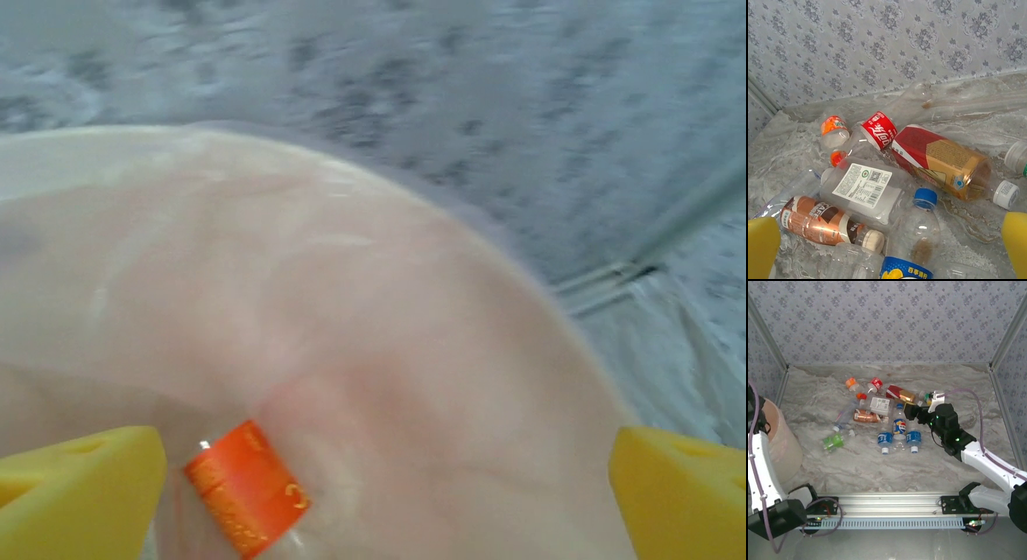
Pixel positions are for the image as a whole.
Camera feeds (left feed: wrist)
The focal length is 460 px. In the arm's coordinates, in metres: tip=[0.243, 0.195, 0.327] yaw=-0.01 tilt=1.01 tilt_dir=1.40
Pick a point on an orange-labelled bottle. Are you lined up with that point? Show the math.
Orange-labelled bottle: at (247, 488)
Where the gripper would land, going straight down: (293, 525)
Error right in the picture: about -0.033 m
Error up in the picture: about 0.021 m
Picture right, in the arm's axes = (cos(yaw), sin(yaw)) = (cos(-0.01), sin(-0.01)) = (1.000, -0.010)
Picture up, in the arm's axes = (-sin(yaw), cos(yaw)) = (0.010, 1.000)
Move = error right * picture right + error up * picture up = -0.033 * (1.000, -0.010) + 0.021 * (0.010, 1.000) = (-0.033, 0.021) m
New position = tip + move = (0.243, 0.195) + (-0.033, 0.021) = (0.210, 0.216) m
Distance to move = sqrt((-0.033)^2 + 0.021^2) = 0.039 m
Lined up (within 0.02 m)? 0.039 >= 0.02, so no
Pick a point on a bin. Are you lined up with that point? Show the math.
Bin: at (443, 233)
Where the gripper would land, going straight down: (293, 525)
Error right in the picture: about 0.024 m
Error up in the picture: about 0.070 m
Picture right, in the arm's axes = (cos(yaw), sin(yaw)) = (cos(-0.01), sin(-0.01)) = (1.000, -0.010)
Picture up, in the arm's axes = (-sin(yaw), cos(yaw)) = (0.010, 1.000)
Move = error right * picture right + error up * picture up = 0.024 * (1.000, -0.010) + 0.070 * (0.010, 1.000) = (0.025, 0.070) m
New position = tip + move = (0.243, 0.195) + (0.025, 0.070) = (0.268, 0.265) m
Distance to move = sqrt(0.025^2 + 0.070^2) = 0.074 m
Lined up (within 0.02 m)? 0.074 >= 0.02, so no
